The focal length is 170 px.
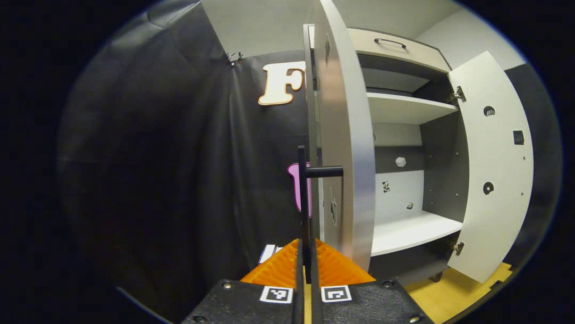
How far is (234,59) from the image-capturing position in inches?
31.18

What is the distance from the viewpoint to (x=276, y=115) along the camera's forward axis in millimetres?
735

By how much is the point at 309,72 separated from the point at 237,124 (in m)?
0.542

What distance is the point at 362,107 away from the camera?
10.5 centimetres

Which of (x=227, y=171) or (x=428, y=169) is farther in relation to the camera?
(x=227, y=171)

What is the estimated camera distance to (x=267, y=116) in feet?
2.416

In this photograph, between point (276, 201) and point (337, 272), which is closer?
point (337, 272)

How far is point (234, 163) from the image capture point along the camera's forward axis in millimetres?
725

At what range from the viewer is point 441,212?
0.977ft

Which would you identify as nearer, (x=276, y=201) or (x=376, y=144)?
(x=376, y=144)

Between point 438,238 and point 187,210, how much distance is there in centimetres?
75.6

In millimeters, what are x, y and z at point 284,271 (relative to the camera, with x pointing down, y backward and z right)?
(77, -86, -4)

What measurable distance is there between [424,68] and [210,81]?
0.846m

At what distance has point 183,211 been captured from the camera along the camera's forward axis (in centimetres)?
51.0

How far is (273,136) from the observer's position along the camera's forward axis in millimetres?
729

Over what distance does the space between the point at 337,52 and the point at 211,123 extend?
69.0 cm

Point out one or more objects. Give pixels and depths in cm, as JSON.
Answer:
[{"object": "door handle", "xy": [302, 184], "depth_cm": 11.4}]

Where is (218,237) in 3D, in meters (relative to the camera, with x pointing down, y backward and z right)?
(0.359, -0.624, -0.308)
